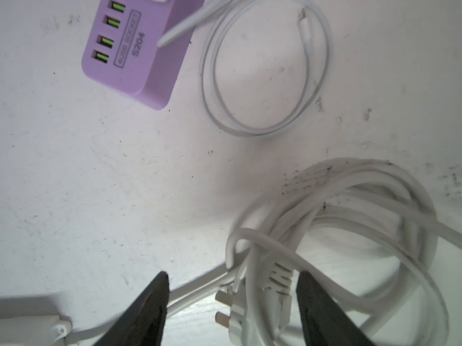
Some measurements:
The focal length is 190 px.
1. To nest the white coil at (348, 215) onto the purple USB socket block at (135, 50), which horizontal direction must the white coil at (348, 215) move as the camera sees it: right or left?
left
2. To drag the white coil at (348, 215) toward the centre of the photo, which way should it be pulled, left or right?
left
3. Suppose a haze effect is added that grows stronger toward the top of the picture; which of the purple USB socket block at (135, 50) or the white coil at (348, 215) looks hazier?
the purple USB socket block
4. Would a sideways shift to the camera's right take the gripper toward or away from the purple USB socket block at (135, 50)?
away from
